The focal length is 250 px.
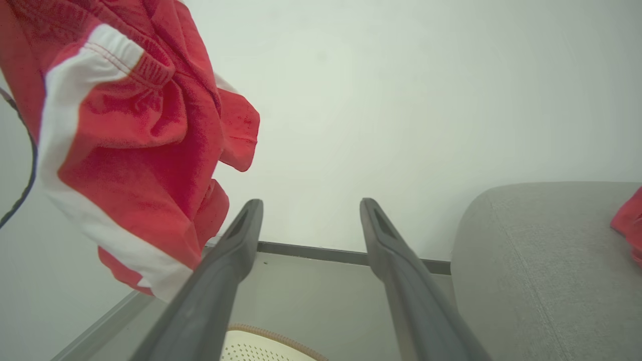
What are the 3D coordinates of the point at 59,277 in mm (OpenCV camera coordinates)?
(-641, 190, 582)

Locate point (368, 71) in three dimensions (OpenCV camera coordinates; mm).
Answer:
(110, -288, 548)

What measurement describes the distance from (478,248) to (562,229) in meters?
0.129

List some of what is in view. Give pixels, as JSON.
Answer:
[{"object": "hanging garment", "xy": [130, 125]}]

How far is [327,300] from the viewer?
2.476ft

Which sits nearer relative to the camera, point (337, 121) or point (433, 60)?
point (433, 60)

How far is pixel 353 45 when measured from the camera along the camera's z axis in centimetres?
53.0

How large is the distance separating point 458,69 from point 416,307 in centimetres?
58.1

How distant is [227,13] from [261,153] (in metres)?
0.353

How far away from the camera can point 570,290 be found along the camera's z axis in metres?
0.266

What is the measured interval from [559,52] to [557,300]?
0.448m

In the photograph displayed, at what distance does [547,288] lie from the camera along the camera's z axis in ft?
0.927

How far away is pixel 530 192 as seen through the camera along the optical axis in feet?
1.464

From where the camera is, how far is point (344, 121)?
623 millimetres

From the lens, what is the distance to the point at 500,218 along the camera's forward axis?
42.2cm

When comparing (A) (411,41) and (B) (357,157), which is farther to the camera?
(B) (357,157)

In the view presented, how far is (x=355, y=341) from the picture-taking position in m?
0.630

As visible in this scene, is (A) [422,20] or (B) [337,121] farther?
(B) [337,121]
